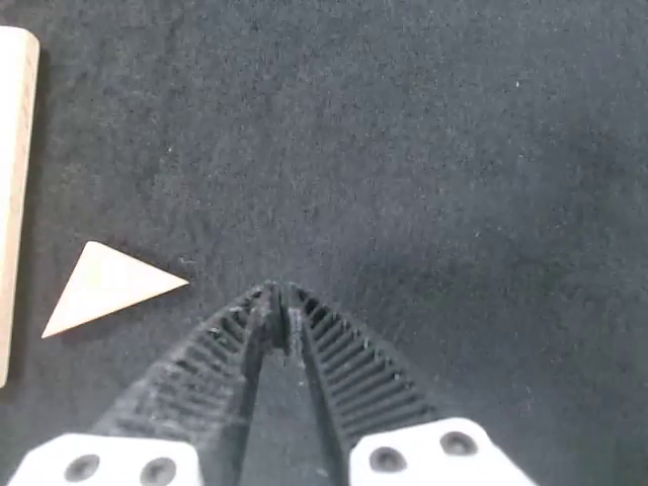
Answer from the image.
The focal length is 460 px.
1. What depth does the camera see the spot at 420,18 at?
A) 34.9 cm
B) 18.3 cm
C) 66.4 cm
B)
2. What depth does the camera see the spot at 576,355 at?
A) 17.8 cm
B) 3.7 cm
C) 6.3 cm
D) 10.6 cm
A)
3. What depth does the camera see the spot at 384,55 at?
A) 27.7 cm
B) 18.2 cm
B)
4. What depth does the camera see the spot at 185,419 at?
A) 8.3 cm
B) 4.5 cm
A)
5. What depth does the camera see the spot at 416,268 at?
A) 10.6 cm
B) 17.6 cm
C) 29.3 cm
B)
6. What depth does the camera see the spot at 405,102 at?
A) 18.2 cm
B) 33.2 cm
A)
